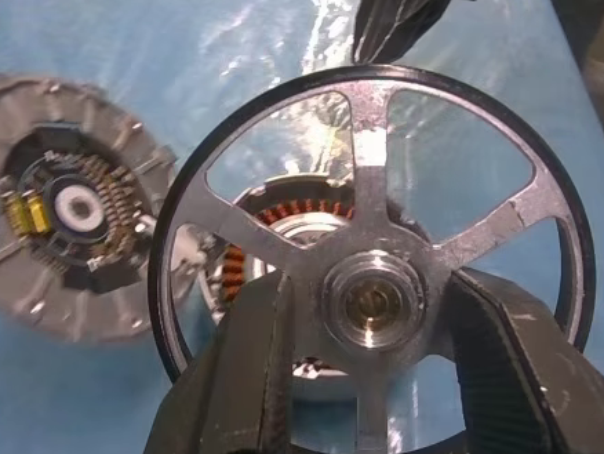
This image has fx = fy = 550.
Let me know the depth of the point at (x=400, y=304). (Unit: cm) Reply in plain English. The distance from the camera to the point at (x=400, y=304) is 9.4 cm.
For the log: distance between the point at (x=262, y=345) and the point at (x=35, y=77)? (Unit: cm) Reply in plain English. The actual distance between the point at (x=262, y=345) and the point at (x=35, y=77) is close to 14.7 cm.
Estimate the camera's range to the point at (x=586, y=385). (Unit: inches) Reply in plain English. Looking through the camera, the point at (x=586, y=385) is about 2.5 in away.
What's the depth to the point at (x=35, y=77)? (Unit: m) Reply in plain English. The range from the camera to the point at (x=35, y=77) is 0.175 m.
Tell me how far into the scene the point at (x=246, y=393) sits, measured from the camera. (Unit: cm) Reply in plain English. The point at (x=246, y=393) is at a depth of 6.4 cm.
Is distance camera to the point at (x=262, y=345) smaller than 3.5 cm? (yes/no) no
